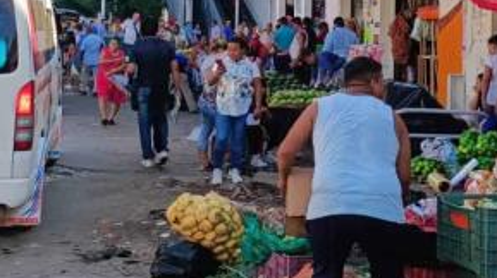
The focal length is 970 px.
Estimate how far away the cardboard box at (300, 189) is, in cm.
672.7
